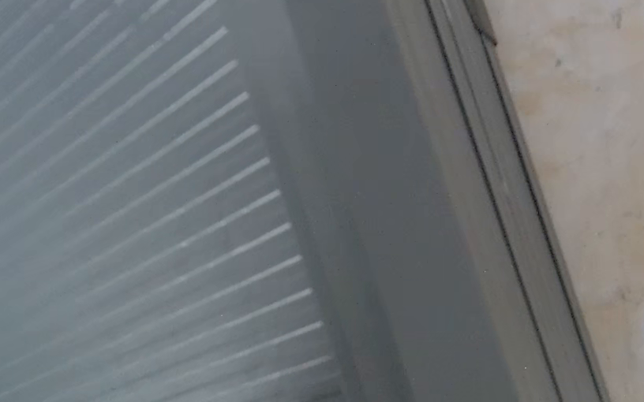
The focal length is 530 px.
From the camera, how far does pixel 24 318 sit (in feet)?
0.360

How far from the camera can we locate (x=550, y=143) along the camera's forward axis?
0.148 m

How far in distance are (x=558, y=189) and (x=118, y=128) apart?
0.115m

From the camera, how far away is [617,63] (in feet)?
0.451

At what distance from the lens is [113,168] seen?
0.092 m

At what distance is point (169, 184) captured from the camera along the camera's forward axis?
0.086m

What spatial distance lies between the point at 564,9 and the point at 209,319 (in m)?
0.126

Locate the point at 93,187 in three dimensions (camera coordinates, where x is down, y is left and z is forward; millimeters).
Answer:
(-2, 36, 95)

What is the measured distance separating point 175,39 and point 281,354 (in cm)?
4.4

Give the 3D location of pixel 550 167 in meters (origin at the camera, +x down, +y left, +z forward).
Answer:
(-0.009, -0.068, 0.148)

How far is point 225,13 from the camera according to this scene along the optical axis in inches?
2.95

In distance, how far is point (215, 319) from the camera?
0.083 meters

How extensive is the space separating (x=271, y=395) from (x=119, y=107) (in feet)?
0.155

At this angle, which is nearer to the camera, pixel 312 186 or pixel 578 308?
pixel 312 186

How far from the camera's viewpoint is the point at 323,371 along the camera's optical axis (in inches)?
2.85

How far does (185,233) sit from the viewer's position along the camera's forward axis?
8.5 centimetres

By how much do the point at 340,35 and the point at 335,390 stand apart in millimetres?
43

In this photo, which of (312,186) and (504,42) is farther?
(504,42)

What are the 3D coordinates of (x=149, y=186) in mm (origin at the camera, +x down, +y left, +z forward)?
(-2, 25, 88)

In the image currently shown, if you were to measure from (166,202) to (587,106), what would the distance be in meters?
0.117
